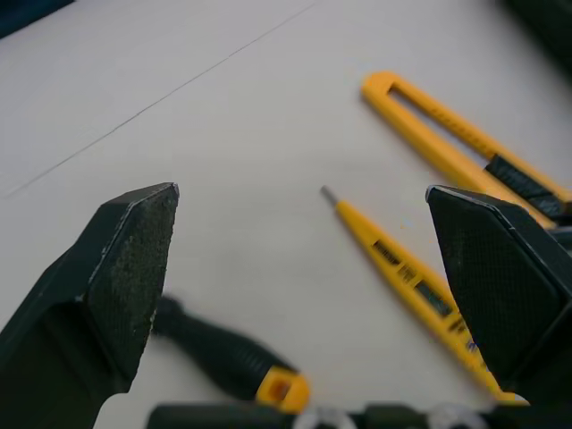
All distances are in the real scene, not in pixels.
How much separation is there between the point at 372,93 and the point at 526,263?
0.685ft

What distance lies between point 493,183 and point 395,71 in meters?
0.12

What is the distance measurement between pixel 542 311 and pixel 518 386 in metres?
0.02

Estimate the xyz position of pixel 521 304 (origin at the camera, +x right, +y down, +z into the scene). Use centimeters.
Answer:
(4.2, 1.6, 6.2)

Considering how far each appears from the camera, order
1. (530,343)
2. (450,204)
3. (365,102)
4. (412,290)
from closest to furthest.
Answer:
(530,343), (450,204), (412,290), (365,102)

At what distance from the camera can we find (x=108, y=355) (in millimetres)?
61

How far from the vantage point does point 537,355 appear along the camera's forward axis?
60 mm

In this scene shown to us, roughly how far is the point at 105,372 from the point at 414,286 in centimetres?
13.9

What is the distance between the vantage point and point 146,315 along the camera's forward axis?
7.5cm

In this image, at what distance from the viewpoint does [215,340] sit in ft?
0.55

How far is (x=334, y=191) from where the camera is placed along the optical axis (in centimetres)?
21.6

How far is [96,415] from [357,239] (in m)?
0.15

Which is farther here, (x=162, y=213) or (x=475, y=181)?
(x=475, y=181)

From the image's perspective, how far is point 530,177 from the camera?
18.3 centimetres

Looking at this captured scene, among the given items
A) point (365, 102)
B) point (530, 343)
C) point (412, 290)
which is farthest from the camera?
point (365, 102)

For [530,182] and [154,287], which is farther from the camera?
[530,182]

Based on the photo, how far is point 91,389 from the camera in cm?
6.2

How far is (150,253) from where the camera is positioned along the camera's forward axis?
0.08 meters

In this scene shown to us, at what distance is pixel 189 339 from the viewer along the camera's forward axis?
0.17 metres

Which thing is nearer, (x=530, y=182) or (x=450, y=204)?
(x=450, y=204)

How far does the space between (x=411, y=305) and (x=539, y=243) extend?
0.11 metres

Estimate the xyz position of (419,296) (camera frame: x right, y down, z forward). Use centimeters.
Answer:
(6.3, 3.8, 16.3)

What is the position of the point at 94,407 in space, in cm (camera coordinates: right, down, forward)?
(-3.5, 3.6, 6.4)
